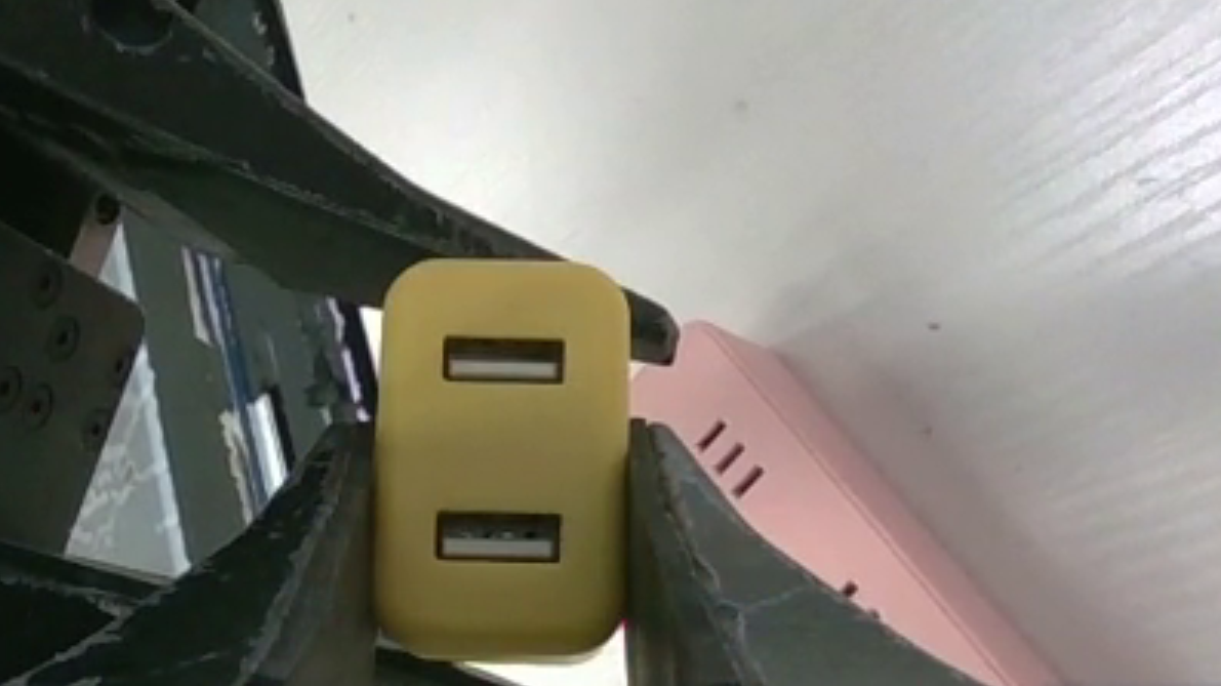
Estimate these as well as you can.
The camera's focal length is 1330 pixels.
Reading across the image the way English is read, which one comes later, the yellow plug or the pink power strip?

the pink power strip

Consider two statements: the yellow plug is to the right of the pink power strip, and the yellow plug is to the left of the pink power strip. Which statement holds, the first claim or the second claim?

the second claim

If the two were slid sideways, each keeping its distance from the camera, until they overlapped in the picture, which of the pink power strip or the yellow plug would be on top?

the yellow plug

